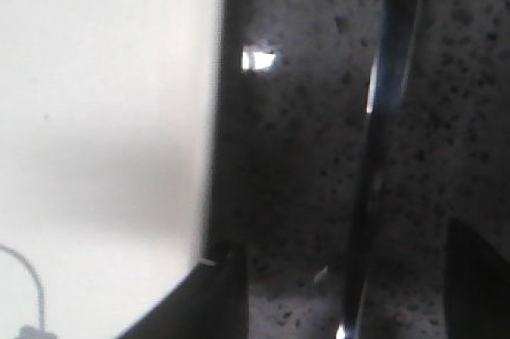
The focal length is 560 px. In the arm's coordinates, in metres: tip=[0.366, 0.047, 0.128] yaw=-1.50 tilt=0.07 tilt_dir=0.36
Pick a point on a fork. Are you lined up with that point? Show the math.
Fork: pixel (377, 152)
Spot straight below the gripper: (353, 245)
Offset right in the picture ≈ 0.006 m
Offset up in the picture ≈ 0.023 m
Picture right, in the arm's axes = (cos(yaw), sin(yaw)) = (cos(-1.50), sin(-1.50)) = (0.071, -0.997)
Picture up, in the arm's axes = (-sin(yaw), cos(yaw)) = (0.997, 0.071)
Move = offset right · picture right + offset up · picture up = 0.006 · (0.071, -0.997) + 0.023 · (0.997, 0.071) = (0.023, -0.004) m
Target = tip + move = (0.366, 0.047) + (0.023, -0.004) = (0.389, 0.043) m
Distance to move = √(0.023² + (-0.004)²) = 0.023 m
Lined up (within 0.02 m)? 0.023 ≥ 0.02, so no
